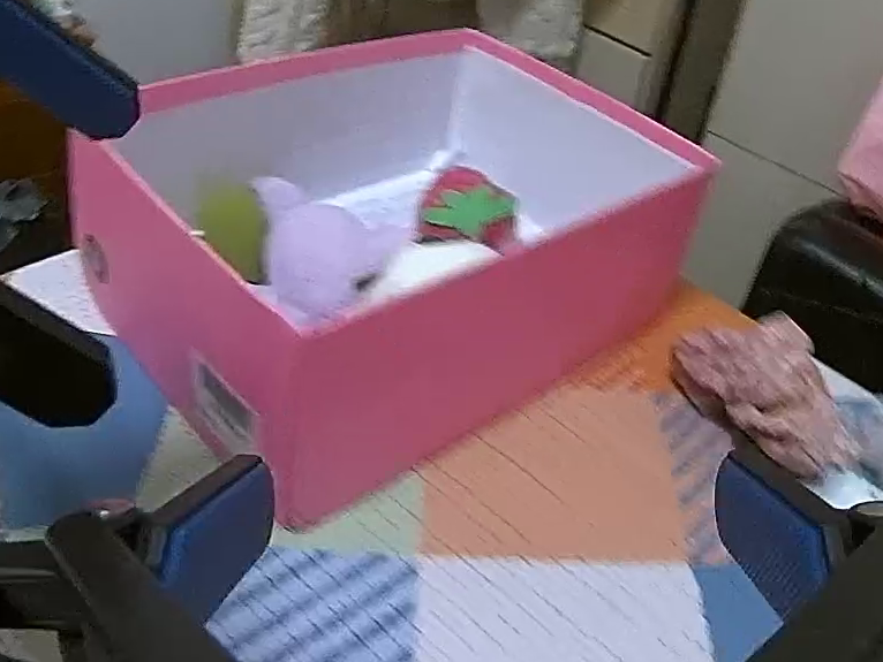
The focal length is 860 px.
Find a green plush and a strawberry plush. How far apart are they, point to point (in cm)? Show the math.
Green plush: at (232, 222), depth: about 46.0 cm
Strawberry plush: at (468, 214), depth: about 52.0 cm
Offset in the image plane: about 12.9 cm
Depth offset = 52.0 - 46.0 = 6.0 cm
Straight-line distance = sqrt(offset in the image plane^2 + depth offset^2) = sqrt(12.9^2 + 6.0^2) = 14.2 cm
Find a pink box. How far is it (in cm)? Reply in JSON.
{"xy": [460, 329], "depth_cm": 35.1}
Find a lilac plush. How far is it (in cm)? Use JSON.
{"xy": [322, 249], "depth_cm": 44.4}
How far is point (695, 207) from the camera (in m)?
0.47
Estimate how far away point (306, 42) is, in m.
1.17
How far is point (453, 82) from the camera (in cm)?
58.4
